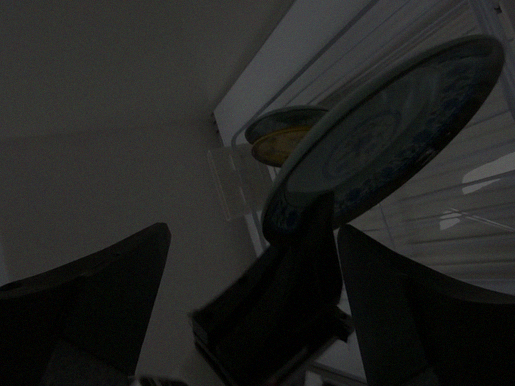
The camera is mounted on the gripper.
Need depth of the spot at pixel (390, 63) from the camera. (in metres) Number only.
0.409

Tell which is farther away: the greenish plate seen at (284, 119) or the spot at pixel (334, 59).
spot at pixel (334, 59)

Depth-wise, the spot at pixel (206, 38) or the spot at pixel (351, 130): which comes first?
spot at pixel (351, 130)

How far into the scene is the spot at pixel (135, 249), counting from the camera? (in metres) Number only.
0.112

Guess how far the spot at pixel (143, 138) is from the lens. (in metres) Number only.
0.867

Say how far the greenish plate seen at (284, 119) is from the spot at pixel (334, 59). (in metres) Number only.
0.170

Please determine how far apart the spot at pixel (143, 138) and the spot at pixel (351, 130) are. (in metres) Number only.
0.816

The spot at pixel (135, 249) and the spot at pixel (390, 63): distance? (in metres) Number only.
0.409

